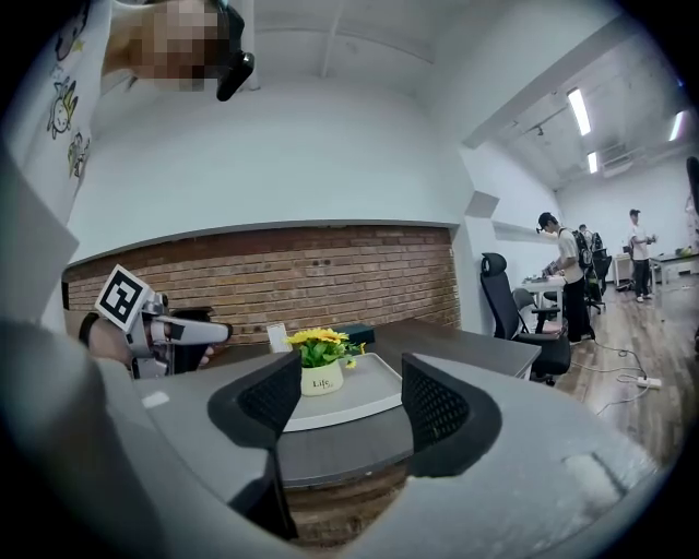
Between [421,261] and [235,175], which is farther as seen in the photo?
[421,261]

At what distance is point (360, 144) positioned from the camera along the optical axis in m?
1.003

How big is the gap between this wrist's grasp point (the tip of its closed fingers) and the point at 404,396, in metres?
0.050

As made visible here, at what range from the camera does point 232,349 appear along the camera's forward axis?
2.453 feet

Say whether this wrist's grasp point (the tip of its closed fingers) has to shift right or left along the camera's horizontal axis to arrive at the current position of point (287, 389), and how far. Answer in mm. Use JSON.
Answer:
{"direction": "left", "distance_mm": 28}

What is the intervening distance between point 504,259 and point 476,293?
1.193 feet

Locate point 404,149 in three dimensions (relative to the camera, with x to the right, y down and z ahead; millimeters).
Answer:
(431, -1007, 1104)

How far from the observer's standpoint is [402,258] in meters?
1.140

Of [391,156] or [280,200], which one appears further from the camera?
[391,156]

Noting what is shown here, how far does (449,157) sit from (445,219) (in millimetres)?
587

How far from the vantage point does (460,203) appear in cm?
111.2

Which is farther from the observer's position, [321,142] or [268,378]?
[321,142]

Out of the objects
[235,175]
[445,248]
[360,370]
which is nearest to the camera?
[360,370]

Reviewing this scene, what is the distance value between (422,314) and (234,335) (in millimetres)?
1245

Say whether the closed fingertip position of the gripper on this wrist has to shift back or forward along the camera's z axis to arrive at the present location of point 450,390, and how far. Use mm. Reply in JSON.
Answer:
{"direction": "back", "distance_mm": 55}

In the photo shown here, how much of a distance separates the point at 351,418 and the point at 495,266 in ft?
4.196

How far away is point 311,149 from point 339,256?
0.727m

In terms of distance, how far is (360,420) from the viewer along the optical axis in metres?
0.282

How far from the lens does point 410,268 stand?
1.150 meters

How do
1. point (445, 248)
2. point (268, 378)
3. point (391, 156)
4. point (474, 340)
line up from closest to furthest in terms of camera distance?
point (268, 378)
point (474, 340)
point (391, 156)
point (445, 248)

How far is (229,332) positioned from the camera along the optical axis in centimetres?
17.9

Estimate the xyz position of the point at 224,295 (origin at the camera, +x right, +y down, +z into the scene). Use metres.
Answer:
(-0.733, 0.119, 0.824)

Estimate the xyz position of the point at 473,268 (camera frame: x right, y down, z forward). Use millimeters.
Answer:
(938, -52, 1098)

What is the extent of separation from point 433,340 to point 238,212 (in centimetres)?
115.7

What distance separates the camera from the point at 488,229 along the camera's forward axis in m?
1.169

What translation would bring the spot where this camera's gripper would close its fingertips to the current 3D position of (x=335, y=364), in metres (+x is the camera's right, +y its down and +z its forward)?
(-0.032, 0.183, 0.298)

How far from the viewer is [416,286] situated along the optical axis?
45.28 inches
